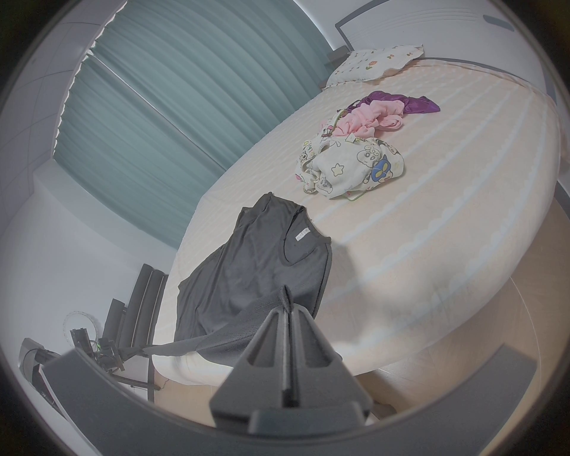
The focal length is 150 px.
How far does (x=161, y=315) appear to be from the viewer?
1.978ft

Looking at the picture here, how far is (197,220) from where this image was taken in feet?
3.390

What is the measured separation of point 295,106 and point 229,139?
761 mm

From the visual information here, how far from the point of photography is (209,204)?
1.026 m

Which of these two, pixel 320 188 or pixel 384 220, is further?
pixel 320 188

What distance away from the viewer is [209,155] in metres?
1.472

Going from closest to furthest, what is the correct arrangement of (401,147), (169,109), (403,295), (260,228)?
1. (403,295)
2. (401,147)
3. (260,228)
4. (169,109)

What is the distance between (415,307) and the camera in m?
0.136

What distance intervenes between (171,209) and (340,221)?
2301 millimetres

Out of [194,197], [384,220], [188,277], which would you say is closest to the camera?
[384,220]

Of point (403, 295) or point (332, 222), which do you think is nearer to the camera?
point (403, 295)

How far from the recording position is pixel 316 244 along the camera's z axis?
27.5 cm

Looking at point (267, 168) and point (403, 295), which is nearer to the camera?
point (403, 295)

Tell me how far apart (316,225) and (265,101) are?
5.087 ft

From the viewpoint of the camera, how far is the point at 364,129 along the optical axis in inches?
10.44

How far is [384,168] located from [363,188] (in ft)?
0.175

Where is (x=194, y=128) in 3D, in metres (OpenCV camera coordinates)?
(-0.917, -1.005, 1.250)

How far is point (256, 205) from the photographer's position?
1.558 ft

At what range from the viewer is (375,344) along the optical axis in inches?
5.72

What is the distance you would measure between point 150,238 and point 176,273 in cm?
201.7

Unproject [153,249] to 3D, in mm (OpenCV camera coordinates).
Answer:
(-2066, 339, 1963)

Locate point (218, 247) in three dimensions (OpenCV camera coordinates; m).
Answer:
(-0.242, 0.069, 0.536)

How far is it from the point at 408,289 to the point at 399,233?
8.2 cm
